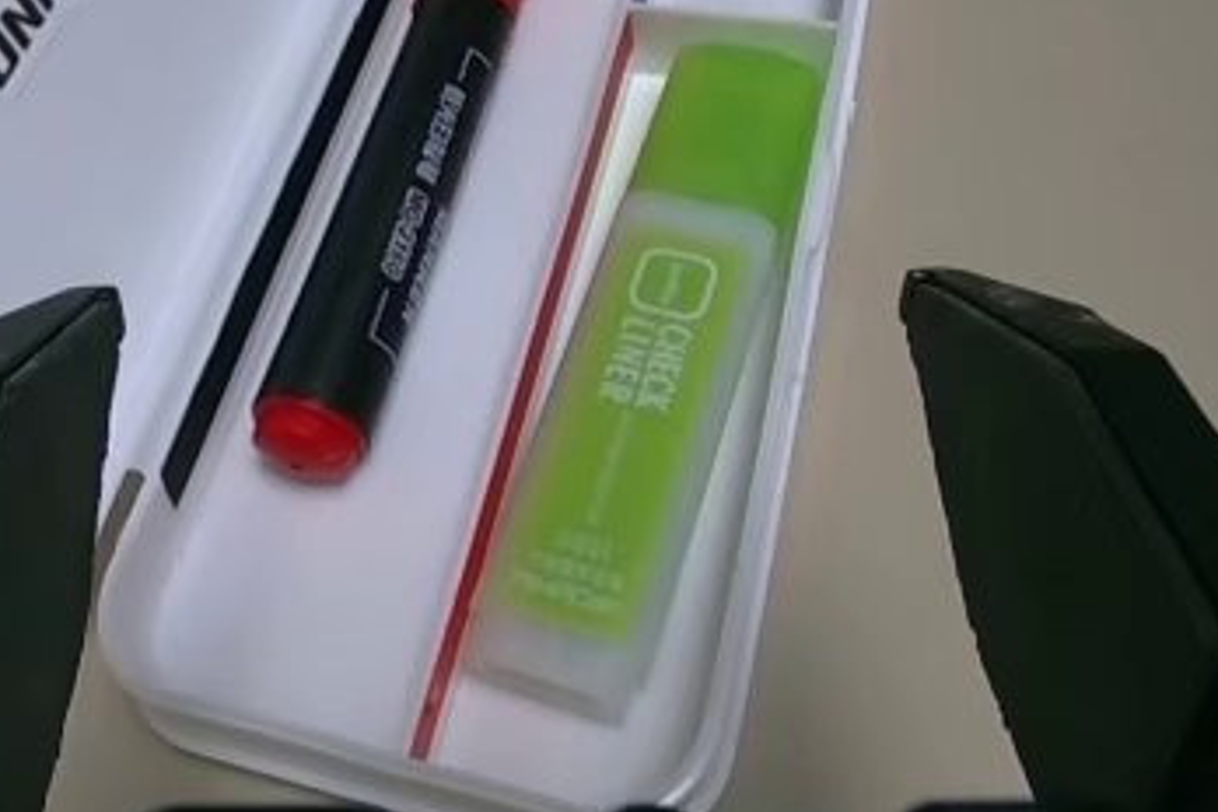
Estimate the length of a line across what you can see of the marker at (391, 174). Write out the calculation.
Physical span ≈ 1.7 cm
Edges: (357, 161), (452, 197)
Span in the image = √((452 − 357)² + (197 − 161)²) = 102 px
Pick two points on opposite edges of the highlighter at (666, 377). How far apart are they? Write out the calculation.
Physical span ≈ 2.5 cm
Edges: (569, 345), (732, 399)
Span in the image = √((732 − 569)² + (399 − 345)²) = 172 px
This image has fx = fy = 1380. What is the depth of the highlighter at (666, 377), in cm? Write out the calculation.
Depth = focal length × physical span ÷ span in the image = 1380 × 2.5 ÷ 172 = 20.1 cm
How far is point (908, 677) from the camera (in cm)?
18.3
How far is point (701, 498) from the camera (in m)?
0.20
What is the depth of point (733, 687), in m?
0.18
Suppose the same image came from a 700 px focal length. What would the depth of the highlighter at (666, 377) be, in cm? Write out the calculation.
Depth = focal length × physical span ÷ span in the image = 700 × 2.5 ÷ 172 = 10.2 cm
